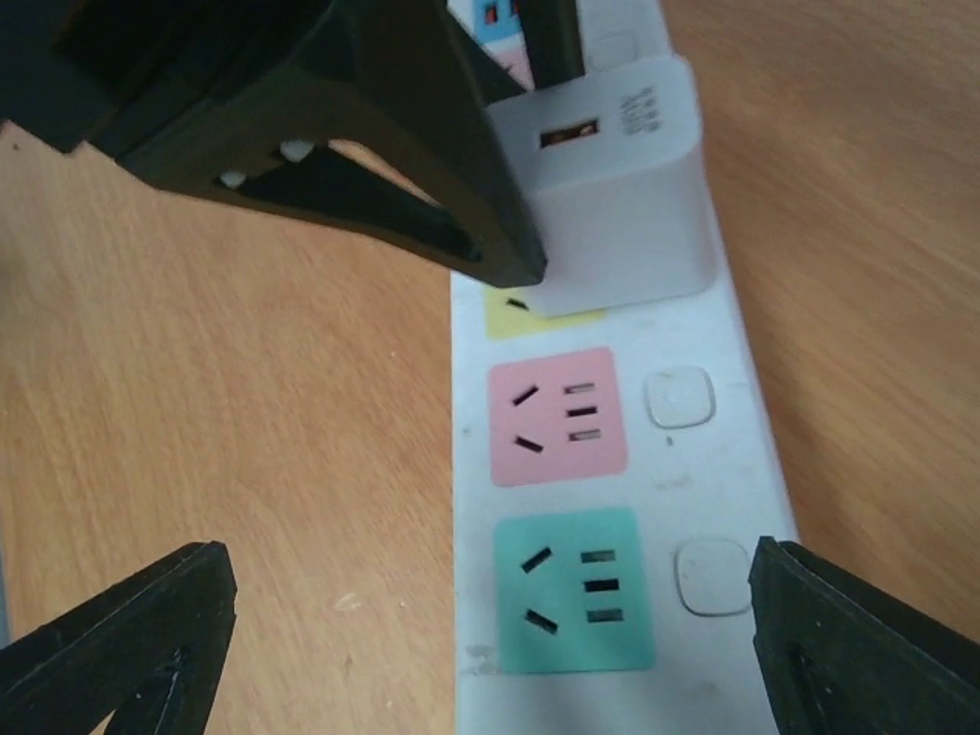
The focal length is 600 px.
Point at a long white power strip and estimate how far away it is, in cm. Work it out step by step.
Position in the image: (617, 478)
Opposite edges: (453, 475), (779, 472)
Span in pixels = √((779 − 453)² + (475 − 472)²) = 326 px
Real span ≈ 7.6 cm
Distance from the camera = focal length × real span / span in pixels = 600 × 7.6 / 326 = 14.0 cm
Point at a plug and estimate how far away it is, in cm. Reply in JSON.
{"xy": [601, 146], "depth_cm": 11.7}
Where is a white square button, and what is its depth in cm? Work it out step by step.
Position in the image: (679, 391)
Opposite edges: (648, 402), (712, 393)
Span in pixels = √((712 − 648)² + (402 − 393)²) = 65 px
Real span ≈ 1.5 cm
Distance from the camera = focal length × real span / span in pixels = 600 × 1.5 / 65 = 13.8 cm
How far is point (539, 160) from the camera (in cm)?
12.1
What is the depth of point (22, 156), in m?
0.369
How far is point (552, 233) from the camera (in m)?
0.129
